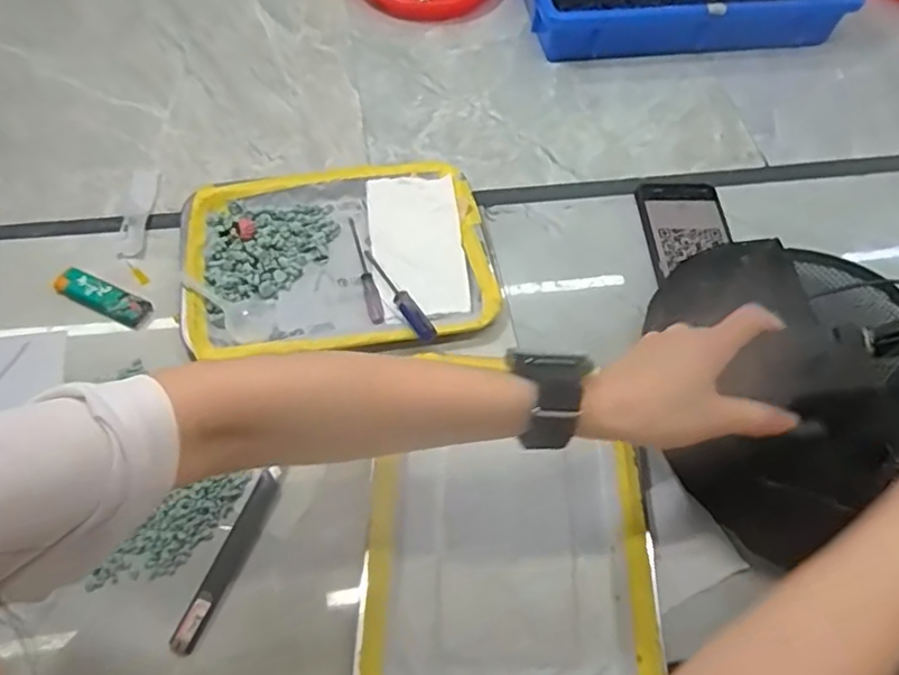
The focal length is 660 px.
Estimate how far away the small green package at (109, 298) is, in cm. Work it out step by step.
Opposite edges: (57, 276), (148, 318)
True size ≈ 8.3 cm
Size in the image = √((148 − 57)² + (318 − 276)²) = 100 px
Distance = focal length × true size / size in the image = 660 × 8.3 / 100 = 54.8 cm
